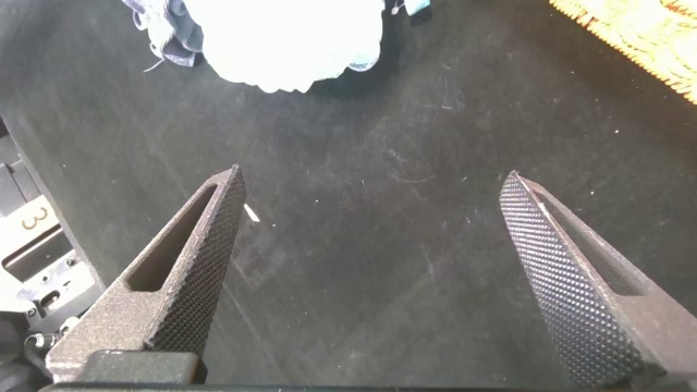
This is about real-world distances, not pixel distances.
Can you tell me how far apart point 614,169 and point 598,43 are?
0.081m

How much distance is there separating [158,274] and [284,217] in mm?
209

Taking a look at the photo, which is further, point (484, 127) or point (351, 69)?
point (351, 69)

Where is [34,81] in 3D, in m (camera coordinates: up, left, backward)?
(0.144, 0.378, -0.424)

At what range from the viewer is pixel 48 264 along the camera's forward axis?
0.460 m

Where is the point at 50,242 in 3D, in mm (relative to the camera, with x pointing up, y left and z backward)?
(-55, 383, -453)

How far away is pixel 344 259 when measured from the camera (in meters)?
0.279

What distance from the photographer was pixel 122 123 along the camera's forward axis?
371 millimetres

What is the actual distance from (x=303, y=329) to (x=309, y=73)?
0.198 meters

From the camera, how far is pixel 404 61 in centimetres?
26.7

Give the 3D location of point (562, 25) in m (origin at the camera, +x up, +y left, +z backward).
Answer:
(0.114, -0.142, -0.230)

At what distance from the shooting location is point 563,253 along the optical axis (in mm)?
94

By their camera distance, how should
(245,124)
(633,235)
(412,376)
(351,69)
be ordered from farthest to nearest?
1. (245,124)
2. (351,69)
3. (412,376)
4. (633,235)

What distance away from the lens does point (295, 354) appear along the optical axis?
0.290 meters

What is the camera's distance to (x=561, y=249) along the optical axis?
9.5cm

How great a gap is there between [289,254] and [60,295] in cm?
36.2

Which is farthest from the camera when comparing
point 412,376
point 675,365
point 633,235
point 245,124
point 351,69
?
point 245,124

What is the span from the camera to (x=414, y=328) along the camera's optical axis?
10.10 inches

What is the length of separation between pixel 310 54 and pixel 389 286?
0.568 feet

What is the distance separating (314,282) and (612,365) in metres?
0.230

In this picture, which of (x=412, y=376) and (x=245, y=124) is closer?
(x=412, y=376)

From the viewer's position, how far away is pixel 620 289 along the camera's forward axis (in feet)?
0.280

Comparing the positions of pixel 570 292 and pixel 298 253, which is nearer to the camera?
pixel 570 292
